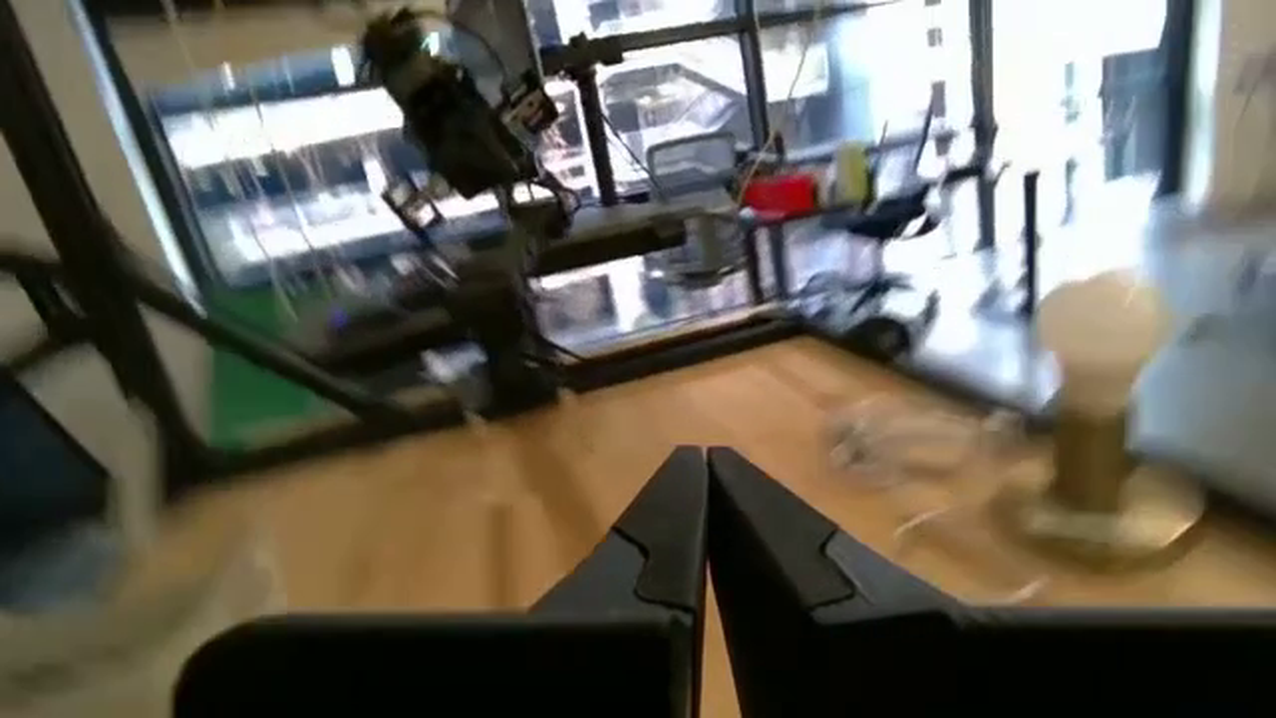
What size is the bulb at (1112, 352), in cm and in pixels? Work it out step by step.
Real size: about 6.4 cm
Endpoints: (1087, 280), (1128, 395)
Size in pixels = sqrt((1128 - 1087)^2 + (395 - 280)^2) = 122 px
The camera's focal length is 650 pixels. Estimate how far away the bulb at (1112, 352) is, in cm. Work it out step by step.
Distance from the camera = focal length * real size / size in pixels = 650 * 6.4 / 122 = 34.1 cm
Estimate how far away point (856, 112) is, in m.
4.118
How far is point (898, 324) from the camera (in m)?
0.721
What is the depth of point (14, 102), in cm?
56.9
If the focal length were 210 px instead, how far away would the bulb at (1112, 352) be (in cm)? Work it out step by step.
Distance from the camera = focal length * real size / size in pixels = 210 * 6.4 / 122 = 11.0 cm
